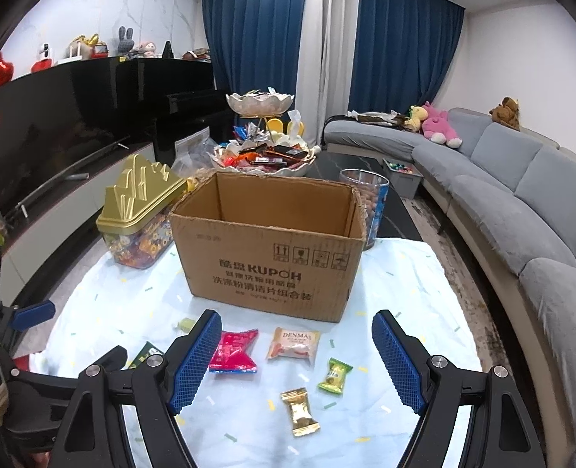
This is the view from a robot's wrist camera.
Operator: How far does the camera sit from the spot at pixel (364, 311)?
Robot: 0.34 m
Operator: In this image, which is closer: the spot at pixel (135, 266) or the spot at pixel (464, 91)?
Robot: The spot at pixel (135, 266)
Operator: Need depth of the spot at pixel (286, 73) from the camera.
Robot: 2.16 m
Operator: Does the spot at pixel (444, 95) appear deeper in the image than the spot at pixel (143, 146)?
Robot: Yes
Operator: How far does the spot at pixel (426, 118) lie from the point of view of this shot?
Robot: 2.00 m
